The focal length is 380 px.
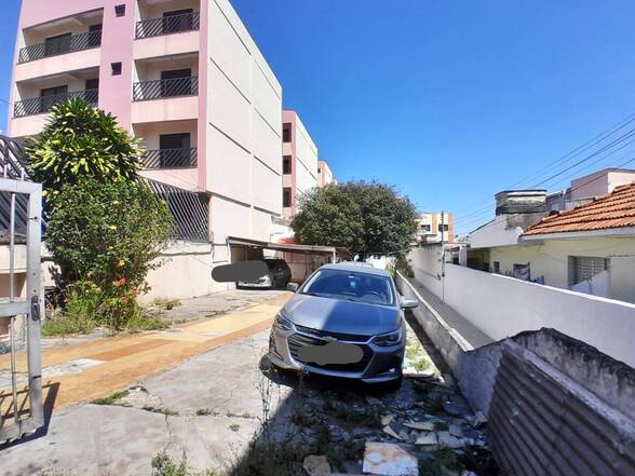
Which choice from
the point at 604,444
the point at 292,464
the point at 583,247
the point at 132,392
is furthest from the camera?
the point at 583,247

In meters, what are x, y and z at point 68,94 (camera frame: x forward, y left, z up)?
(20.73, 13.59, 7.83)

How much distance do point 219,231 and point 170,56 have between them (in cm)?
870

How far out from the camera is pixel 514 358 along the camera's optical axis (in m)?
3.14

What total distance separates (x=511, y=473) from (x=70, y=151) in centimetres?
948

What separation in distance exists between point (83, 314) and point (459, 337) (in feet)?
23.5

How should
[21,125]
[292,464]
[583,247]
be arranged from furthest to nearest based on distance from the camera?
[21,125], [583,247], [292,464]

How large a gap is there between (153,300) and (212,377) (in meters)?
8.24

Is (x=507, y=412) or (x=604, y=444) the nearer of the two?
(x=604, y=444)

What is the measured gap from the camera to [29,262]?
296 centimetres

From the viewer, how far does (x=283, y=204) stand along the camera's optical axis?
114ft

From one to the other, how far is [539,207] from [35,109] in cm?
2477

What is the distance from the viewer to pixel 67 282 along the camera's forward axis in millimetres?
8446

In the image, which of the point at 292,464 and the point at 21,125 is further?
the point at 21,125

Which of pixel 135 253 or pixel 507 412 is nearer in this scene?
pixel 507 412

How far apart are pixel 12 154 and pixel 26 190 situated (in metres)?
7.38

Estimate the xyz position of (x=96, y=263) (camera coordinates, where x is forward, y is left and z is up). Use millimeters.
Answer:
(7709, 4503, -530)

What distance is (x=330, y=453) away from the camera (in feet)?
10.2

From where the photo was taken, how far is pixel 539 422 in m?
2.34

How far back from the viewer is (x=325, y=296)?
5586 mm

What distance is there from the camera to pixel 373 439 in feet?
11.5

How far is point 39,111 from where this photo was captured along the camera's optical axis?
2070 centimetres

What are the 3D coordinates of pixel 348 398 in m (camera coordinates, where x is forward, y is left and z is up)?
(4.49, -0.36, -1.90)
